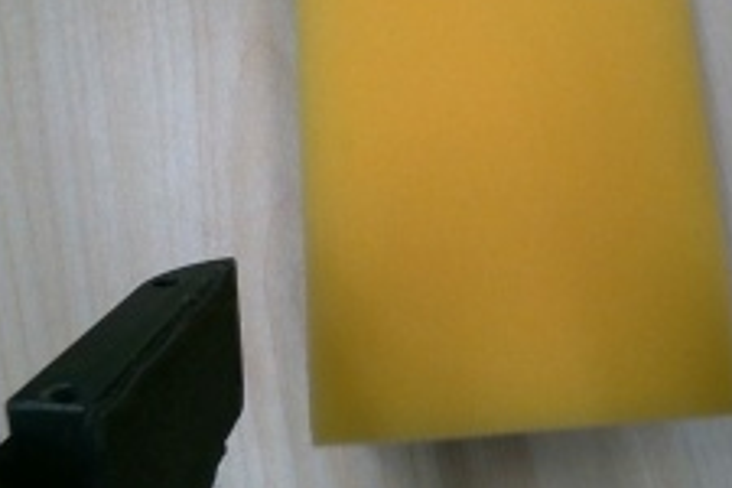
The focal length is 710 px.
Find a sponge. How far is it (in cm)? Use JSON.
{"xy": [509, 131], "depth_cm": 11.9}
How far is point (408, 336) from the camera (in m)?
0.12
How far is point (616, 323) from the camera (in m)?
0.12
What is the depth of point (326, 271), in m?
0.12
